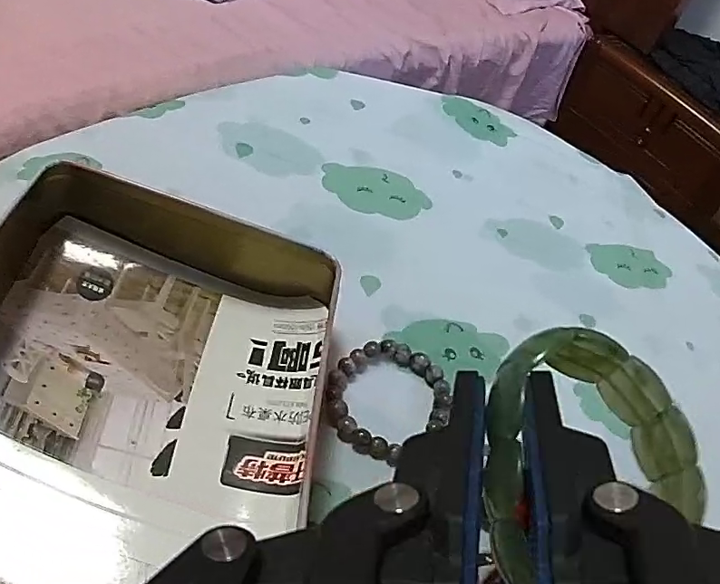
> Which lies at a shorter distance from the camera: the pink bed at 38,73 or the printed leaflet at 129,417?
the printed leaflet
> Is the surface at 418,49 farther from the camera than the round table at 446,200?
yes
> At what distance from the camera does the surface at 32,365 appear? [millimeters]
204 millimeters
> How far from the camera would you say the surface at 360,164 is? [millimeters]
348 millimeters
> Find out if the surface at 398,167 is farther than 200 millimeters from the camera
yes
